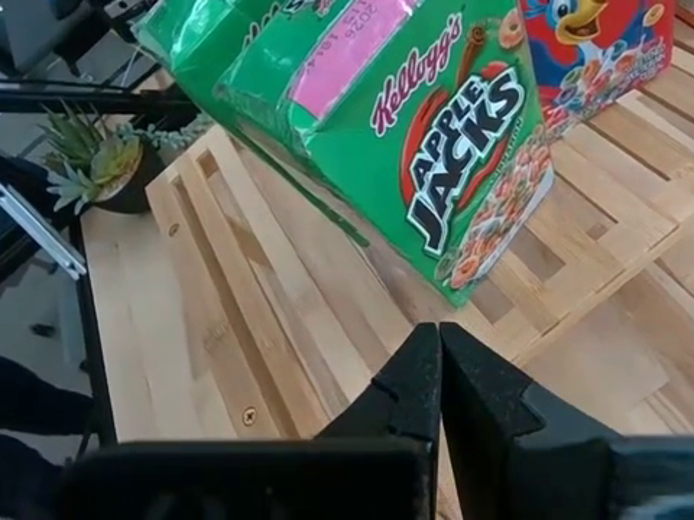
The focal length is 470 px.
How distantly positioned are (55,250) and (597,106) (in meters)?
0.658

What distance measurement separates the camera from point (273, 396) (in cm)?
22.6

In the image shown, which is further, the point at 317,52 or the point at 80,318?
the point at 80,318

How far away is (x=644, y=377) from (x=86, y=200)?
59.4cm

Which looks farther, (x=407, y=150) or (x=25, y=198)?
(x=25, y=198)

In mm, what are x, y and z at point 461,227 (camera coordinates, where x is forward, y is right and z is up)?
(162, 40, 11)

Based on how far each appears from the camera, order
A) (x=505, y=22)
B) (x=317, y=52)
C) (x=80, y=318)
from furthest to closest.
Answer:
1. (x=80, y=318)
2. (x=505, y=22)
3. (x=317, y=52)

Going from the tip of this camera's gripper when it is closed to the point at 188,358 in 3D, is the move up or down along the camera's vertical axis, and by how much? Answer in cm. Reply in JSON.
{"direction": "down", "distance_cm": 8.2}

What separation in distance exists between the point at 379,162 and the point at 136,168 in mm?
526

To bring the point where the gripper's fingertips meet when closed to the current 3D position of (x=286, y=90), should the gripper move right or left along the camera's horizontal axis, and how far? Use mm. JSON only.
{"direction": "left", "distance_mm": 35}

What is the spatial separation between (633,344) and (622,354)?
1.1 centimetres

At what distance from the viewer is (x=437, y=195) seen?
14.4 cm

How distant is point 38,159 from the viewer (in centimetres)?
61.1

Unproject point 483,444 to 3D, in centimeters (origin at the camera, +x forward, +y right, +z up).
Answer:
(6.9, 2.1, -2.8)

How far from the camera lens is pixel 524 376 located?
74 mm

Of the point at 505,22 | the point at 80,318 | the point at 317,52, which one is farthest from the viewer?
the point at 80,318

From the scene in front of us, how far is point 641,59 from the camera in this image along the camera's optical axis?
7.20 inches

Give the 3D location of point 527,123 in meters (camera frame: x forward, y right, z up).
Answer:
(0.156, 0.062, 0.047)

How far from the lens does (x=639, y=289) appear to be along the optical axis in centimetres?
31.9

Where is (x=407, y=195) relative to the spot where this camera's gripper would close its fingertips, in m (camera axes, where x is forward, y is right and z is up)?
(0.027, -0.004, 0.037)

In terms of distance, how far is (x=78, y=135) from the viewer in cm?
59.6

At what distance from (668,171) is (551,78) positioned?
0.062 metres

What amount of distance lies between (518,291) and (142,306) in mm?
486

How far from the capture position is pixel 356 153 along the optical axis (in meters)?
0.115

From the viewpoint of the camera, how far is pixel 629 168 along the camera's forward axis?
0.613 ft

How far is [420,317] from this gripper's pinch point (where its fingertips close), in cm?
10.0

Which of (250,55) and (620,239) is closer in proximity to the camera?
(250,55)
